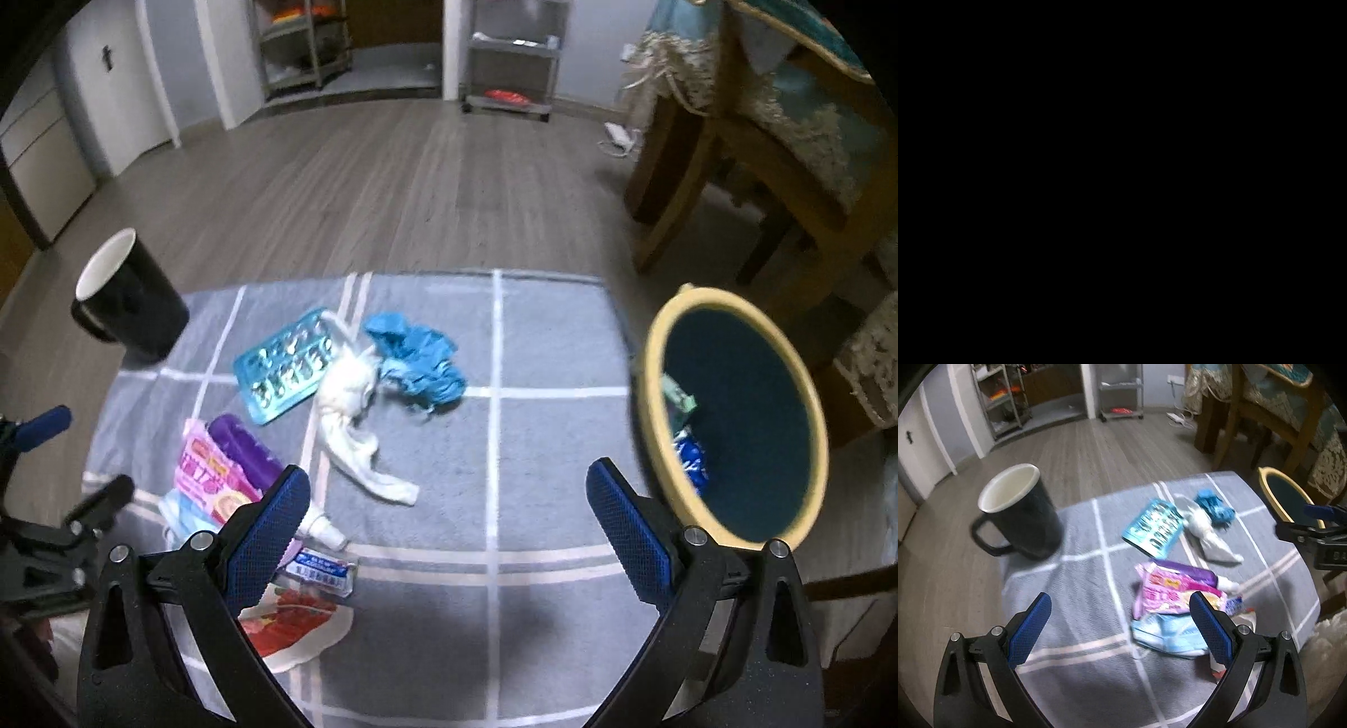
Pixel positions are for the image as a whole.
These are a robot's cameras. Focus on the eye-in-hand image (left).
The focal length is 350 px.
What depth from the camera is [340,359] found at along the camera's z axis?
227 mm

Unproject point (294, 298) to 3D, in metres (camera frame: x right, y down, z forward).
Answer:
(-0.142, -0.065, 0.286)

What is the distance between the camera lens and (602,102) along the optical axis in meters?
1.06

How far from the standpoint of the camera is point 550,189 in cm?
78.0

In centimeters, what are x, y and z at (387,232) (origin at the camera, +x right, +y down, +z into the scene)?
(-13.1, -28.8, 67.4)

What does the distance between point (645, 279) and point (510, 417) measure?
588mm

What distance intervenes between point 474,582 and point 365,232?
2.205 feet

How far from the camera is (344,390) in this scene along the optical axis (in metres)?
0.21

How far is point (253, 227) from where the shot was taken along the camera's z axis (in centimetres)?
70.0

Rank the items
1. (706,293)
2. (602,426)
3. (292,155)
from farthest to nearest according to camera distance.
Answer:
(292,155), (706,293), (602,426)

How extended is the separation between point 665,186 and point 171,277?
1.23 m

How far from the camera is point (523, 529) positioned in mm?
202

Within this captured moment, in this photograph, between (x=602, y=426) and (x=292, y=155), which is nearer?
(x=602, y=426)

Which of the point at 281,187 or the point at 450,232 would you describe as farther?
the point at 281,187

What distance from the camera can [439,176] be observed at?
79.4 cm

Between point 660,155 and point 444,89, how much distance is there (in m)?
1.02

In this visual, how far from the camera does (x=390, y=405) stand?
0.801 ft
